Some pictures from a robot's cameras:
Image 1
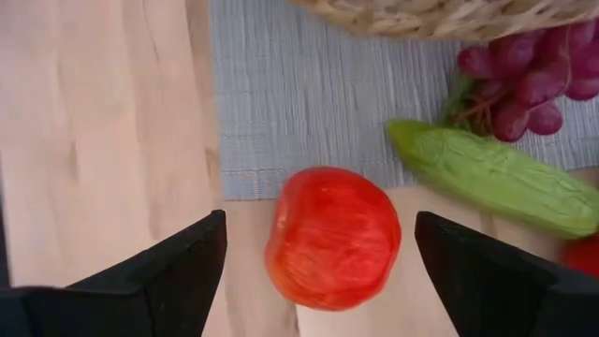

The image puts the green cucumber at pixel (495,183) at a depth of sixteen centimetres.
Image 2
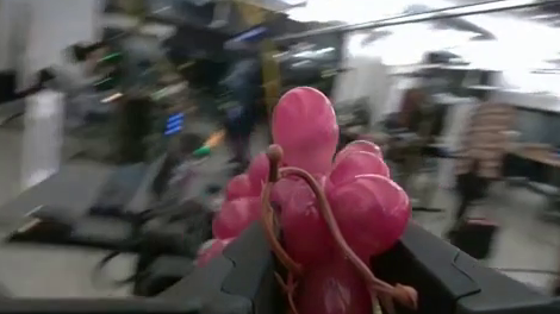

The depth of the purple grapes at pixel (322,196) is eight centimetres.
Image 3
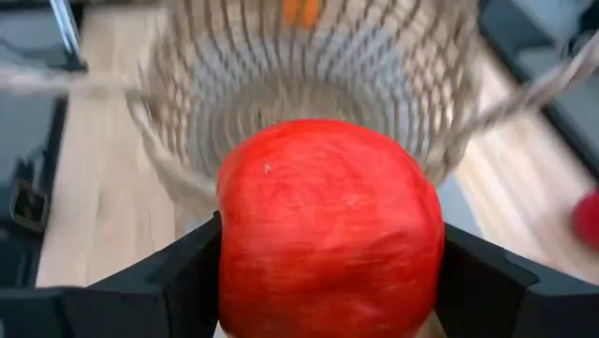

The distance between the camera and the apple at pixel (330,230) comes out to seven centimetres.
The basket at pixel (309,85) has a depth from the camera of forty-seven centimetres.
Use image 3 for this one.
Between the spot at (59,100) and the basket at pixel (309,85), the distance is thirty-eight centimetres.
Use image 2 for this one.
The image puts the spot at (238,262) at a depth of seven centimetres.
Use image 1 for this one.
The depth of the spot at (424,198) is twenty centimetres.
